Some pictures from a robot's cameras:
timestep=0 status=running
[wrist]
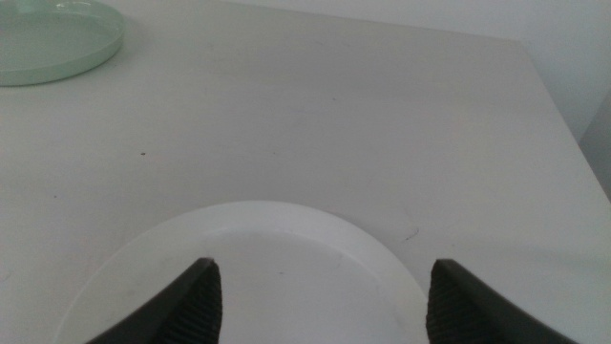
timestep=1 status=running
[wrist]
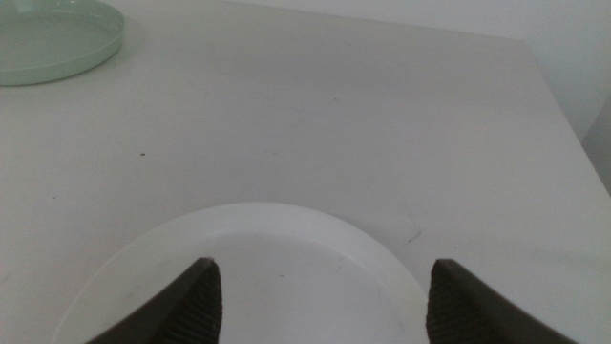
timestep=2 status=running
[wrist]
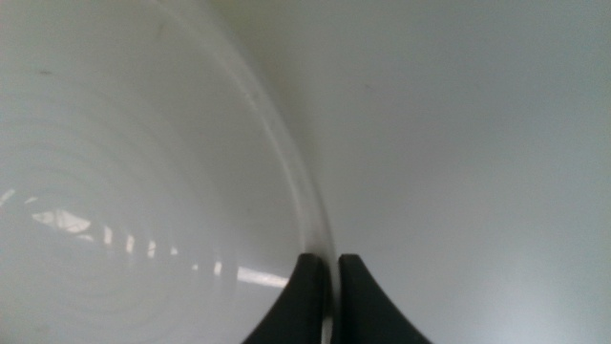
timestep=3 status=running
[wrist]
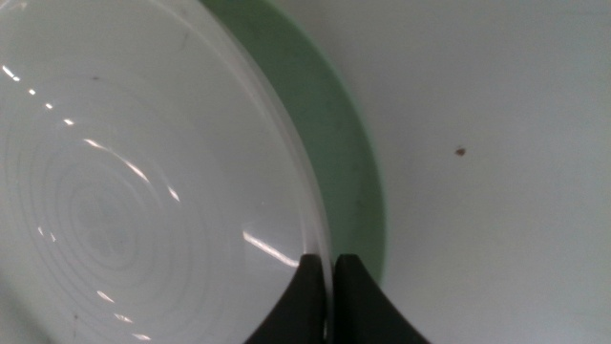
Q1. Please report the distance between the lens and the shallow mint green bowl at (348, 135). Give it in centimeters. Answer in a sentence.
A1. The scene depth at the shallow mint green bowl at (348, 135) is 16.9 cm.

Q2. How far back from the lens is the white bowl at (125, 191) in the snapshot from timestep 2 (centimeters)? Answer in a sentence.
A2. The z-distance from the camera to the white bowl at (125, 191) in the snapshot from timestep 2 is 13.8 cm.

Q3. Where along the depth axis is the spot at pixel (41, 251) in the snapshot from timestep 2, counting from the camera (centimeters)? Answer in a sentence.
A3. The spot at pixel (41, 251) in the snapshot from timestep 2 lies at roughly 14.8 cm from the camera.

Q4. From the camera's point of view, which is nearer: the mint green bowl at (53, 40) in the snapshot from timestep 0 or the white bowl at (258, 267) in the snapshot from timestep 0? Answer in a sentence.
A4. Between the mint green bowl at (53, 40) in the snapshot from timestep 0 and the white bowl at (258, 267) in the snapshot from timestep 0, the one that comes first in depth is the white bowl.

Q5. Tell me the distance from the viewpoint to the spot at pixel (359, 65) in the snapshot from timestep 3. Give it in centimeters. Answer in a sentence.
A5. The spot at pixel (359, 65) in the snapshot from timestep 3 has a depth from the camera of 16.3 cm.

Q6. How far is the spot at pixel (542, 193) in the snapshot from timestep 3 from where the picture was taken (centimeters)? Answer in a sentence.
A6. The distance from the camera to the spot at pixel (542, 193) in the snapshot from timestep 3 comes out to 15.8 cm.

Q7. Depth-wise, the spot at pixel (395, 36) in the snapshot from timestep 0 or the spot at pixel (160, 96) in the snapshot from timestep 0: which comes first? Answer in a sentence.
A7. Of the spot at pixel (395, 36) in the snapshot from timestep 0 and the spot at pixel (160, 96) in the snapshot from timestep 0, nearest the camera position is the spot at pixel (160, 96) in the snapshot from timestep 0.

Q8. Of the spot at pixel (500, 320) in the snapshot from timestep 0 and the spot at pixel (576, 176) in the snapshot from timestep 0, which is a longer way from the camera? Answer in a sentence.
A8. Given the spot at pixel (500, 320) in the snapshot from timestep 0 and the spot at pixel (576, 176) in the snapshot from timestep 0, the farther one from the lens is the spot at pixel (576, 176) in the snapshot from timestep 0.

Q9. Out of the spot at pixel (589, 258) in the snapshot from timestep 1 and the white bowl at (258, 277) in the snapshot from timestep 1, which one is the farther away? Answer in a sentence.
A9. As for the spot at pixel (589, 258) in the snapshot from timestep 1 and the white bowl at (258, 277) in the snapshot from timestep 1, the farther away is the spot at pixel (589, 258) in the snapshot from timestep 1.

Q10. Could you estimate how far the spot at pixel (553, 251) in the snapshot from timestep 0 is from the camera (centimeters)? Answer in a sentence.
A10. Seen from the camera, the spot at pixel (553, 251) in the snapshot from timestep 0 lies at a depth of 29.2 cm.

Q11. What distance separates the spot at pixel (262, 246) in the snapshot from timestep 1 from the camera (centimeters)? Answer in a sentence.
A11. The spot at pixel (262, 246) in the snapshot from timestep 1 lies at roughly 26.4 cm from the camera.

